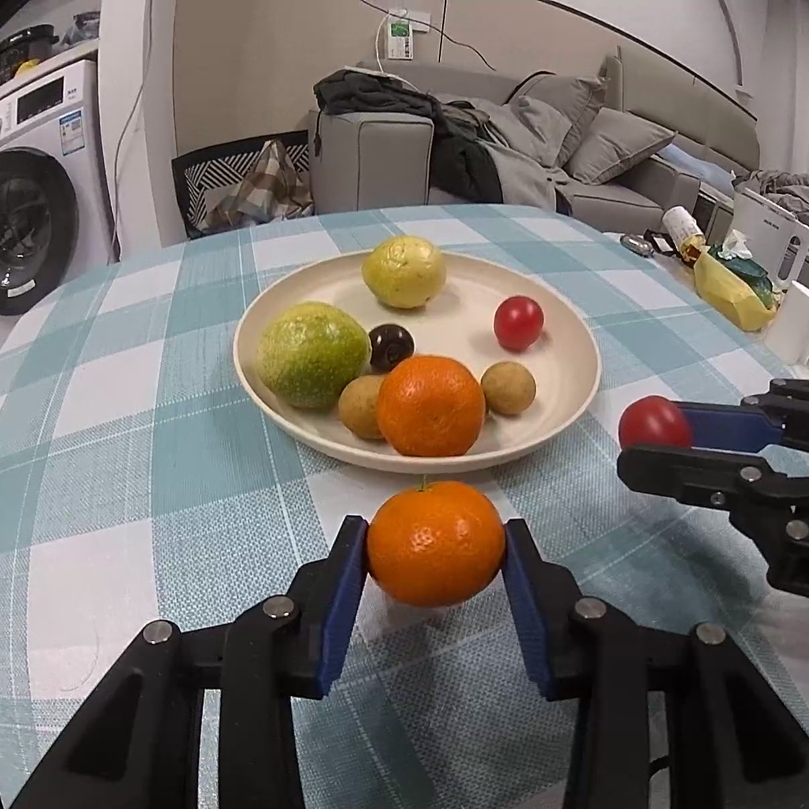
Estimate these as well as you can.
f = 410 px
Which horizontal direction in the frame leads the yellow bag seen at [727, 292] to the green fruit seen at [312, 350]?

Left.

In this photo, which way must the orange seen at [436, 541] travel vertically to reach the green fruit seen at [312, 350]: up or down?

Up.

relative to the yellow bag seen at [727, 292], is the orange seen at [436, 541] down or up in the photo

Down.

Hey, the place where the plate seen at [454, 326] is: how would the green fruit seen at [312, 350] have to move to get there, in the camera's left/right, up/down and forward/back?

Right: 63 mm; up: 31 mm; forward: 93 mm.

